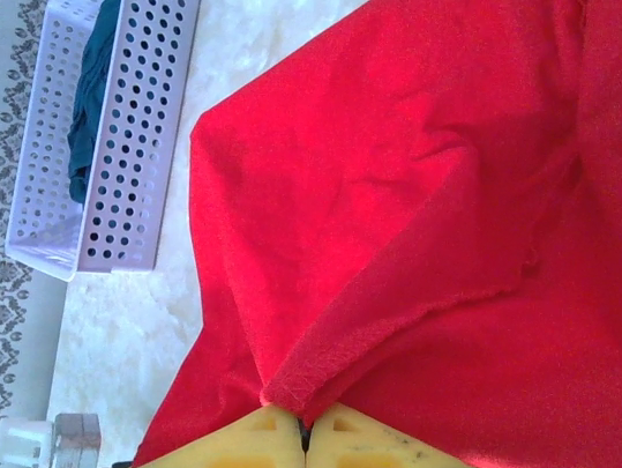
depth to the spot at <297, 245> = 27.7 centimetres
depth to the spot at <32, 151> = 58.6 centimetres
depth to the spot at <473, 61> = 23.8 centimetres
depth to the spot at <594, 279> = 18.4 centimetres
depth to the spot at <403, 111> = 25.8 centimetres
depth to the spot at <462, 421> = 16.2 centimetres
